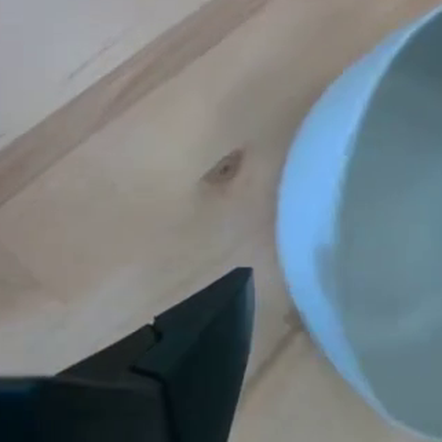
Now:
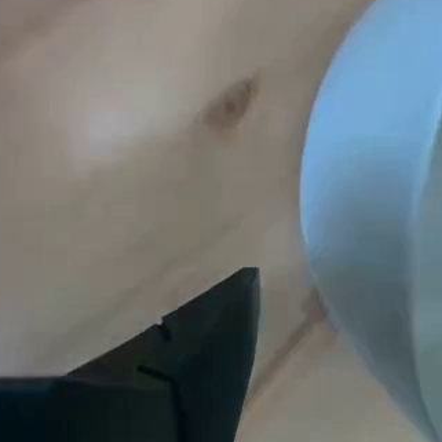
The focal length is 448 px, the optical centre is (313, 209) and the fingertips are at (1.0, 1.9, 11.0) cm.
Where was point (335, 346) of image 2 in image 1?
[313, 353]
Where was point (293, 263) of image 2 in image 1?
[276, 284]
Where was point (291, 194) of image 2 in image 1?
[270, 232]
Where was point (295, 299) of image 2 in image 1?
[279, 313]
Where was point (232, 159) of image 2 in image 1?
[227, 208]
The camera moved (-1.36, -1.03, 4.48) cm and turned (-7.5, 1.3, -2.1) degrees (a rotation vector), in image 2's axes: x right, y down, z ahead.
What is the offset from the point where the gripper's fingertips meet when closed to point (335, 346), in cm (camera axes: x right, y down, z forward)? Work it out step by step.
Same point in image 1: (313, 353)
Lens distortion: small
Without the rotation = (313, 353) rotated by (7.5, -1.3, 2.1) degrees = (299, 290)
Parallax in y = 290 − 346 = -56 px
Pixels from centre = 290 − 209 = 81 px
Depth = (focal length × move down − pixels from centre × move ahead) ÷ parallax = (448 × (-1.03) − 81 × 4.48) ÷ (-56) = (-461.44 − 362.88) ÷ (-56) = -824.32 ÷ (-56) = 14.7 cm
Right of the camera = (x − centre x) × depth ÷ focal length = (335 − 313) × 14.7 ÷ 448 = 0.7 cm
Down from the camera = (y − centre y) × depth ÷ focal length = (346 − 209) × 14.7 ÷ 448 = 4.5 cm
From the fingertips = (right, down, depth) − fingertips = (0.7, 4.5, 14.7) − (1.0, 1.9, 11.0) = (-0.3, 2.6, 3.7) cm
Between the fingers? no
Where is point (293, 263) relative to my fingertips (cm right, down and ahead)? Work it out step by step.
Same point in image 1: (276, 284)
Lens distortion: small
Without the rotation = (276, 284) rotated by (7.5, -1.3, 2.1) degrees = (265, 223)
Parallax in y = 223 − 263 = -40 px
Pixels from centre = 223 − 209 = 14 px
Depth = (focal length × move down − pixels from centre × move ahead) ÷ parallax = (448 × (-1.03) − 14 × 4.48) ÷ (-40) = (-461.44 − 62.72) ÷ (-40) = -524.16 ÷ (-40) = 13.1 cm
Right of the camera = (x − centre x) × depth ÷ focal length = (293 − 313) × 13.1 ÷ 448 = -0.6 cm
Down from the camera = (y − centre y) × depth ÷ focal length = (263 − 209) × 13.1 ÷ 448 = 1.6 cm
From the fingertips = (right, down, depth) − fingertips = (-0.6, 1.6, 13.1) − (1.0, 1.9, 11.0) = (-1.6, -0.3, 2.1) cm
Between the fingers? no
